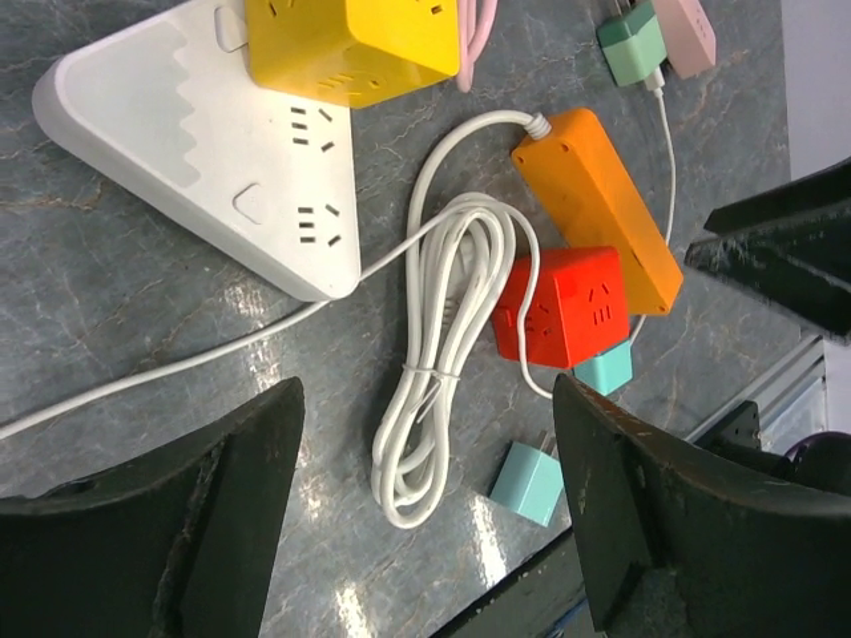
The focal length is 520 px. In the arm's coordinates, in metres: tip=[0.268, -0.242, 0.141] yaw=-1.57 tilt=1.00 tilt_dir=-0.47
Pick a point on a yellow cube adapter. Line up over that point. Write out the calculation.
Yellow cube adapter: pixel (355, 53)
Spot straight below the gripper: (277, 352)
Gap right in the image: about -0.002 m
Gap up in the image: about 0.110 m
Image right, in the arm's axes = (cos(yaw), sin(yaw)) = (cos(-1.57), sin(-1.57)) = (0.001, -1.000)
Image up, in the arm's axes = (-sin(yaw), cos(yaw)) = (1.000, 0.001)
Move = gap right * image right + gap up * image up = -0.002 * (0.001, -1.000) + 0.110 * (1.000, 0.001) = (0.110, 0.002) m
New position = tip + move = (0.268, -0.242) + (0.110, 0.002) = (0.378, -0.240) m
Length of the move = sqrt(0.110^2 + 0.002^2) = 0.110 m
Lined up before the move (within 0.02 m)? 0.110 >= 0.02, so no
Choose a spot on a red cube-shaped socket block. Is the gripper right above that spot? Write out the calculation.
Red cube-shaped socket block: pixel (577, 318)
Spot straight below the gripper: (277, 352)
Gap right in the image: about 0.153 m
Gap up in the image: about 0.016 m
Image right, in the arm's axes = (cos(yaw), sin(yaw)) = (cos(-1.57), sin(-1.57)) = (0.001, -1.000)
Image up, in the arm's axes = (-sin(yaw), cos(yaw)) = (1.000, 0.001)
Move = gap right * image right + gap up * image up = 0.153 * (0.001, -1.000) + 0.016 * (1.000, 0.001) = (0.016, -0.153) m
New position = tip + move = (0.268, -0.242) + (0.016, -0.153) = (0.284, -0.395) m
Length of the move = sqrt(0.016^2 + (-0.153)^2) = 0.154 m
Lined up (within 0.02 m)? 0.154 >= 0.02, so no
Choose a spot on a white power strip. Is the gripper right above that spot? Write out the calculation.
White power strip: pixel (157, 105)
Spot straight below the gripper: (277, 352)
Gap right in the image: about -0.058 m
Gap up in the image: about 0.094 m
Image right, in the arm's axes = (cos(yaw), sin(yaw)) = (cos(-1.57), sin(-1.57)) = (0.001, -1.000)
Image up, in the arm's axes = (-sin(yaw), cos(yaw)) = (1.000, 0.001)
Move = gap right * image right + gap up * image up = -0.058 * (0.001, -1.000) + 0.094 * (1.000, 0.001) = (0.094, 0.058) m
New position = tip + move = (0.268, -0.242) + (0.094, 0.058) = (0.362, -0.184) m
Length of the move = sqrt(0.094^2 + 0.058^2) = 0.110 m
Lined up (within 0.02 m)? 0.110 >= 0.02, so no
